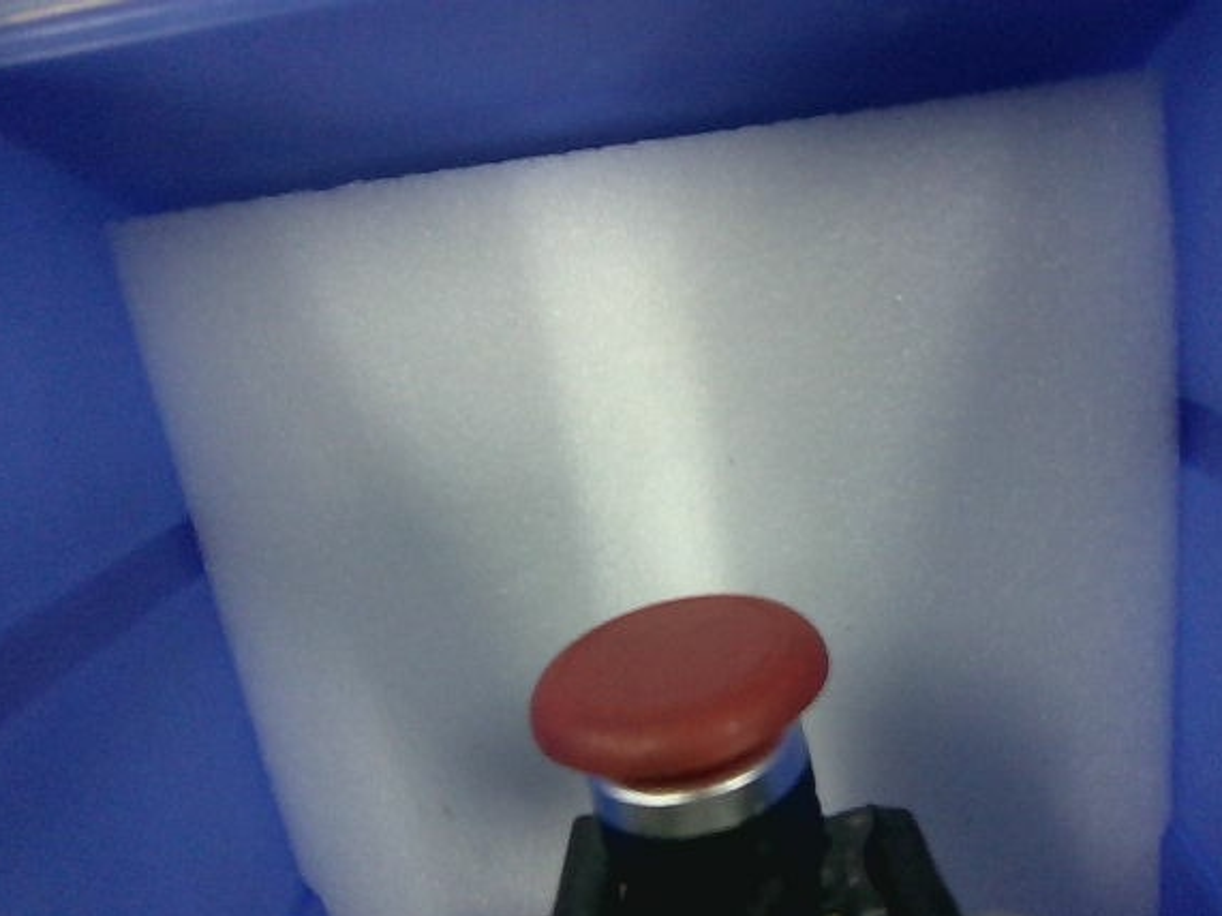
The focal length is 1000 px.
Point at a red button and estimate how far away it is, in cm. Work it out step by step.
Position in the image: (683, 690)
Edge pixels: (533, 730), (828, 656)
Apparent size = sqrt((828 - 533)^2 + (730 - 656)^2) = 304 px
Actual size ≈ 4.1 cm
Depth = focal length * actual size / apparent size = 1000 * 4.1 / 304 = 13.5 cm
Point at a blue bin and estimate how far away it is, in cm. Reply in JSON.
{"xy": [144, 897], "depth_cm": 15.9}
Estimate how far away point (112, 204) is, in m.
0.163
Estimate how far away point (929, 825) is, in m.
0.193
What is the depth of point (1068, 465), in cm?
16.9
